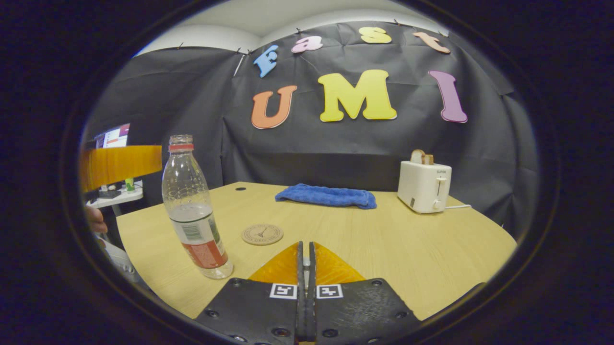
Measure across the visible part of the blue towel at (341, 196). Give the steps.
True size ~ 36.0 cm
Endpoints: (281, 191), (375, 200)
Size in the image = sqrt((375 - 281)**2 + (200 - 191)**2) = 94 px
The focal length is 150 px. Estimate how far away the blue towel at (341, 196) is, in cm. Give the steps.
Distance = focal length * true size / size in the image = 150 * 36.0 / 94 = 57.4 cm
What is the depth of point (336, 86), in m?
0.641
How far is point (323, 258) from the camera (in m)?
0.110
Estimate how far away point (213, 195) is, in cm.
59.3
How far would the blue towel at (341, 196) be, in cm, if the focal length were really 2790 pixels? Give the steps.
Distance = focal length * true size / size in the image = 2790 * 36.0 / 94 = 1068.5 cm
